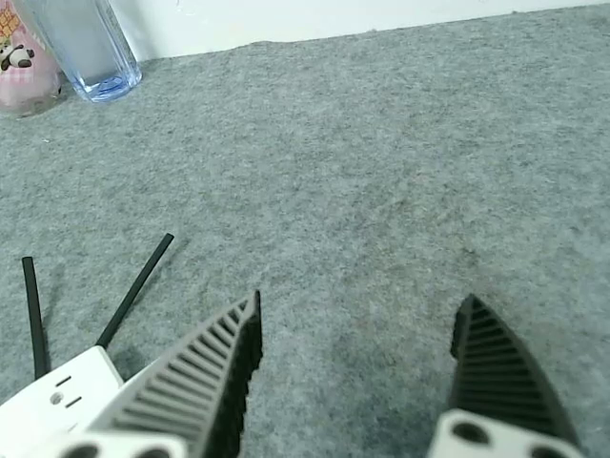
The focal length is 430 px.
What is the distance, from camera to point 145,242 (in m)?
0.271

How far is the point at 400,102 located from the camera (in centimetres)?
32.8

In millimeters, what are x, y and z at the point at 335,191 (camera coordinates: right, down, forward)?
(20, -25, 277)

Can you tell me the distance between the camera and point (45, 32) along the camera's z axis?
1.161ft

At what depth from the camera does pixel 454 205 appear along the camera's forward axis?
25.5cm

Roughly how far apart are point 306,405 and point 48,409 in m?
0.110

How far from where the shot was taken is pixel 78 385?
191 millimetres

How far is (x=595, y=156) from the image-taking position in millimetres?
264

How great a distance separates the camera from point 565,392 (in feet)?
0.591

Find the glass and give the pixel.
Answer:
[87, 49]

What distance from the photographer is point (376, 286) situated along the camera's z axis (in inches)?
8.93

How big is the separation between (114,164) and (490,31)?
333 mm

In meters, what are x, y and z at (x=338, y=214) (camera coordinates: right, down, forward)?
(0.022, -0.010, 0.263)

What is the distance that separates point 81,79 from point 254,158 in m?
0.194

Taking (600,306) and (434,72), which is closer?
(600,306)

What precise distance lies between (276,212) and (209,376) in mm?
185

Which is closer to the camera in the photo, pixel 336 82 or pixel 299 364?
pixel 299 364

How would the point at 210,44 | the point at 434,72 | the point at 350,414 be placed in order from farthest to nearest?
1. the point at 210,44
2. the point at 434,72
3. the point at 350,414
